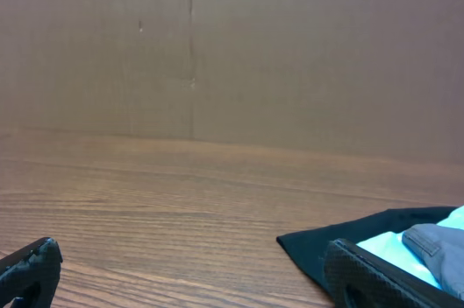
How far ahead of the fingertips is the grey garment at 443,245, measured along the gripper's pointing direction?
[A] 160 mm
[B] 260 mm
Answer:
A
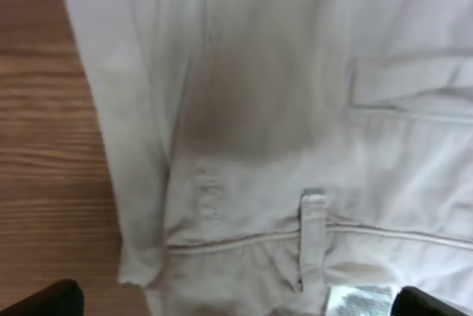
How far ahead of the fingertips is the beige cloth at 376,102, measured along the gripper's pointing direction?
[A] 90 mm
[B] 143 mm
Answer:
A
